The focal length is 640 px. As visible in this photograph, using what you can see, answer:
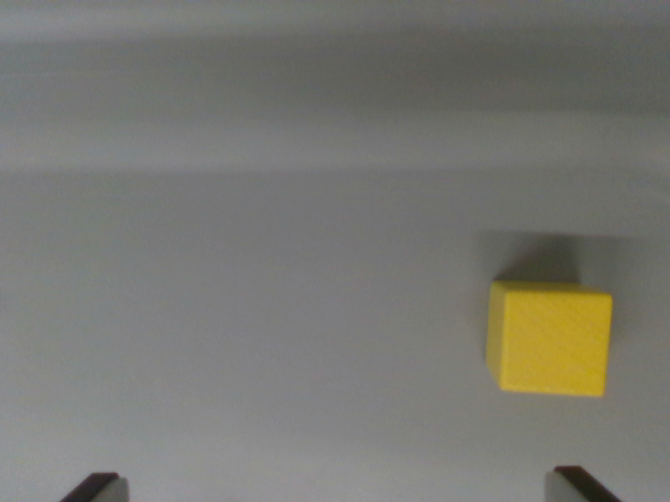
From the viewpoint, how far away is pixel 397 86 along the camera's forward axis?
31.5 centimetres

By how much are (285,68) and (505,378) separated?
0.592ft

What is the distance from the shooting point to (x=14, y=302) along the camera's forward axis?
0.34m

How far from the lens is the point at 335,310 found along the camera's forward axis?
32.6cm

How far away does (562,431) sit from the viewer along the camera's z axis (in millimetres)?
323

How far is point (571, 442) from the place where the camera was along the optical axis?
0.32 meters

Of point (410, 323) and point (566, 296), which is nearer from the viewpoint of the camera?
point (566, 296)

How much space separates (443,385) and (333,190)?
113mm

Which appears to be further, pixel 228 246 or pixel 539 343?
pixel 228 246

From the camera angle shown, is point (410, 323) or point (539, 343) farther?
point (410, 323)

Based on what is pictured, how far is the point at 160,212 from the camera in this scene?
32.8cm

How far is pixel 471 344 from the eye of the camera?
0.32m

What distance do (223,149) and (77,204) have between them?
80 mm

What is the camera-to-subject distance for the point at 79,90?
0.33 m

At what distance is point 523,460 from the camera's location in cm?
32.5

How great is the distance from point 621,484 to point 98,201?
30.0 centimetres

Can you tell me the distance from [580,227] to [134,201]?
0.22 meters

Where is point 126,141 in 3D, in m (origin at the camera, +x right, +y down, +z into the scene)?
(-0.108, -0.059, 0.326)

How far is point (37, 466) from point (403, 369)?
20.0 centimetres

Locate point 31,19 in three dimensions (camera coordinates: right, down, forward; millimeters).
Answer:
(-154, -120, 323)

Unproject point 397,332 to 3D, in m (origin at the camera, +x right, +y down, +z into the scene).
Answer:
(0.029, 0.038, 0.325)
